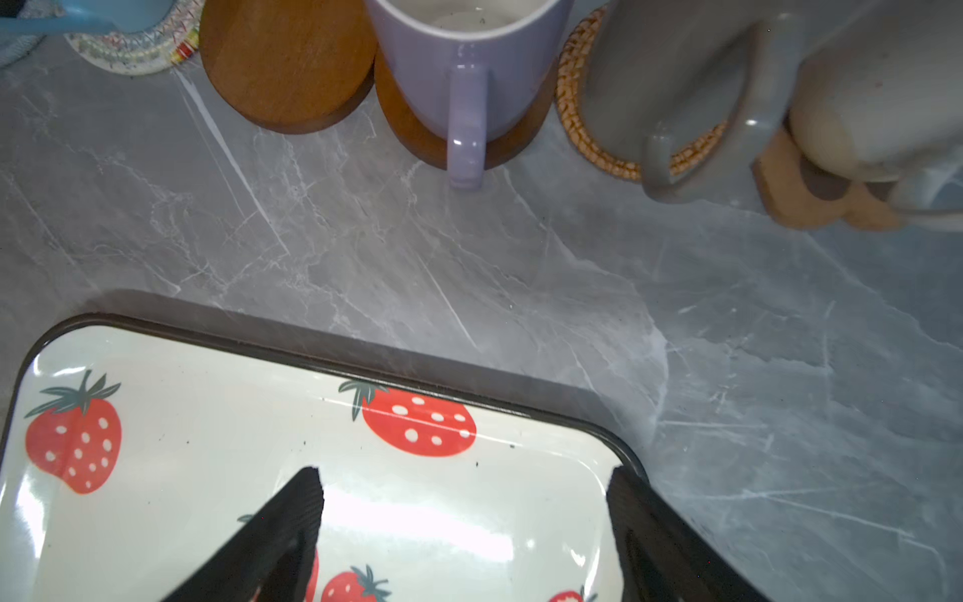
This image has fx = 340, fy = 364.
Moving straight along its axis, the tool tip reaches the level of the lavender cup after 3.1 inches.
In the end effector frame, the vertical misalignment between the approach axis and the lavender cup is 3.9 inches up.
